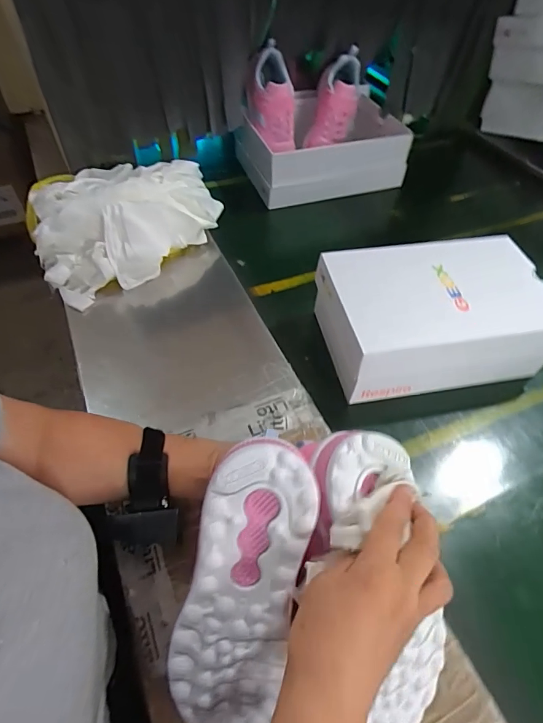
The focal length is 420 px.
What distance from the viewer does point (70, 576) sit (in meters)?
0.270

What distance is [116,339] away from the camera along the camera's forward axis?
1.071 m

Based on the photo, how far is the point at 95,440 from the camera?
1.271 feet

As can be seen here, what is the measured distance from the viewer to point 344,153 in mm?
829

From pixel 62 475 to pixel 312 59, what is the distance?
946 millimetres

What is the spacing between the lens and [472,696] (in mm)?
360

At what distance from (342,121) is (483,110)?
1.376 ft

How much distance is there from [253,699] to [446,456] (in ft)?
1.137

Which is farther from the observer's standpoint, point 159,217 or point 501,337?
point 159,217

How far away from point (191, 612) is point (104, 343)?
877mm

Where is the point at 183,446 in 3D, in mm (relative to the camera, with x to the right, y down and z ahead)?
(-86, 84, 417)

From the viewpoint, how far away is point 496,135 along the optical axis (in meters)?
1.049

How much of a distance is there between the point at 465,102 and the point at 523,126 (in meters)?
0.152

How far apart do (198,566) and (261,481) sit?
75 mm

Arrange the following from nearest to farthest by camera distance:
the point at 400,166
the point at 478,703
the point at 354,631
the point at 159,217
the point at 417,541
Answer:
the point at 354,631
the point at 417,541
the point at 478,703
the point at 159,217
the point at 400,166

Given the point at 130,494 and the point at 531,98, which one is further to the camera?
the point at 531,98

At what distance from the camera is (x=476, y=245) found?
61.4cm

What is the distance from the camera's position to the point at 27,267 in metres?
1.665

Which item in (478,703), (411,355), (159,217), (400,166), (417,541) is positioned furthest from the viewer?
(400,166)

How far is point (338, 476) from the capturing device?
12.32 inches

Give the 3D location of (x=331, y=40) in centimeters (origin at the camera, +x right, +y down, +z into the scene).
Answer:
(12.2, -65.6, 86.2)

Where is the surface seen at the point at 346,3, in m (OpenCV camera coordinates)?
(0.145, -0.692, 0.815)

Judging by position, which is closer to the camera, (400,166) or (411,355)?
(411,355)
